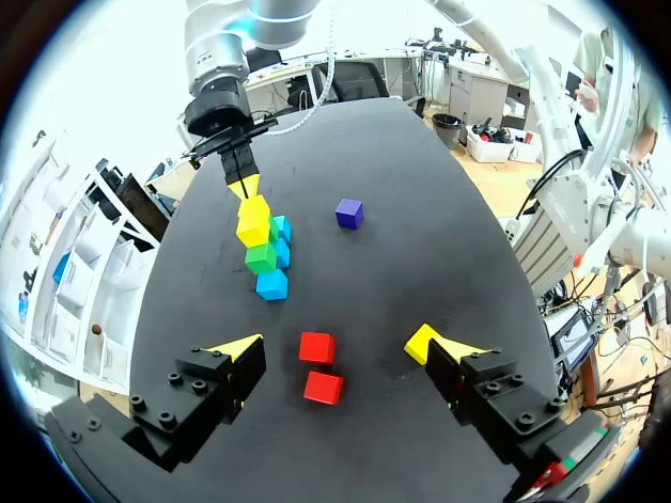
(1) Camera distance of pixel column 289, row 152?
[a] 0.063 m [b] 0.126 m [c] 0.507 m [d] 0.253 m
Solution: [c] 0.507 m
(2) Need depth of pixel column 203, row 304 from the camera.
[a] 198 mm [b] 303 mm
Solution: [b] 303 mm
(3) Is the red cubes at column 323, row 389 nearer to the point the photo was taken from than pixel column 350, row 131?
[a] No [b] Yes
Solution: [b] Yes
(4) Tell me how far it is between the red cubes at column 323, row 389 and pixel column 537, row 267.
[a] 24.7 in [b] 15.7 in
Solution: [a] 24.7 in
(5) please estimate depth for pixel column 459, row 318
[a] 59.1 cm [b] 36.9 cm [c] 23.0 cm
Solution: [c] 23.0 cm
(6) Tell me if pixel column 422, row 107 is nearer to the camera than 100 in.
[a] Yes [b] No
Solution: [a] Yes
